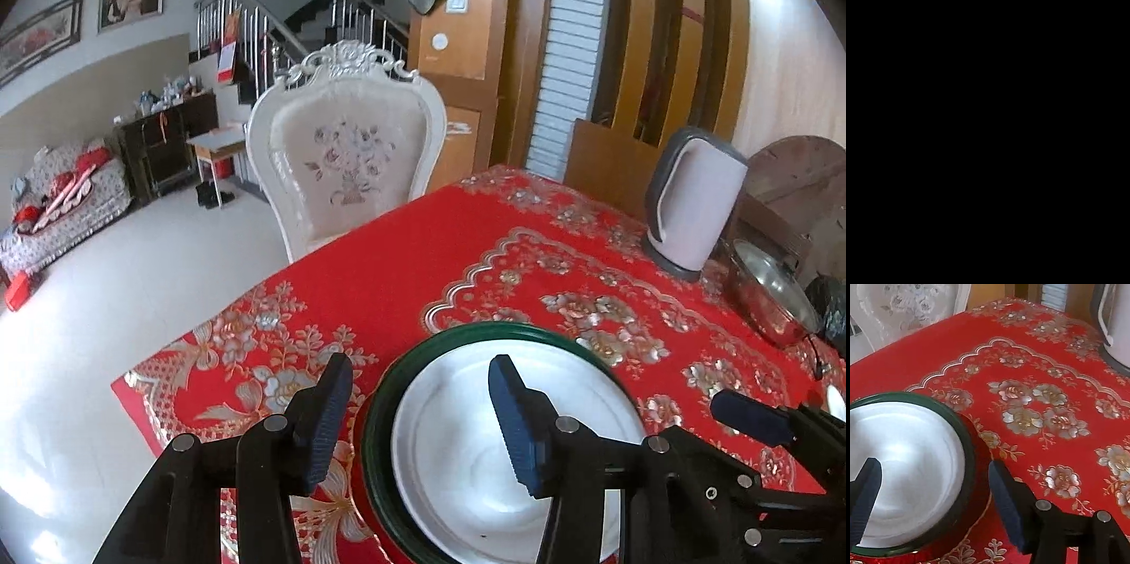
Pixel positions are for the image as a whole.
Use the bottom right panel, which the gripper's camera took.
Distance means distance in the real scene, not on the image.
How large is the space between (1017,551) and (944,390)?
10.16 inches

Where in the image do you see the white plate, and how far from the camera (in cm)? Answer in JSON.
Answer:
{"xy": [902, 449], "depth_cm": 21.2}

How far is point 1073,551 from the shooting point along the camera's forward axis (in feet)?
0.654

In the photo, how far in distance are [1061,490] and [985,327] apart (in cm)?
41.2

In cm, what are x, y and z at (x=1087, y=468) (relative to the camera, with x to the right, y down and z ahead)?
(13.1, 5.9, 26.7)

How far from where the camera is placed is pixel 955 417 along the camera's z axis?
210 mm

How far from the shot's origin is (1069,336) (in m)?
0.494

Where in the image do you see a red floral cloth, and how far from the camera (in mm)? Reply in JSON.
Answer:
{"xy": [1062, 435], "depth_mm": 299}

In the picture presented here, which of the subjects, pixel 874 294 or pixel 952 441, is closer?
pixel 952 441

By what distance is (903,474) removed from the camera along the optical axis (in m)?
0.204

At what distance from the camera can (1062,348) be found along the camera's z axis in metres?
0.451

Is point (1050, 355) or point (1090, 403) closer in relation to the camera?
point (1090, 403)

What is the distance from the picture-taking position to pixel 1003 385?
358 millimetres

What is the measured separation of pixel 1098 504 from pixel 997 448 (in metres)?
0.152

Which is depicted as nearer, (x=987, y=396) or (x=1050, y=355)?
(x=987, y=396)

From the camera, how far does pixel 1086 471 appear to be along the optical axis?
264mm

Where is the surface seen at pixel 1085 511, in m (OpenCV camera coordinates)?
(0.118, 0.102, 0.230)

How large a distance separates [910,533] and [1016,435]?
0.195 m

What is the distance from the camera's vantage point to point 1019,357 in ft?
1.368
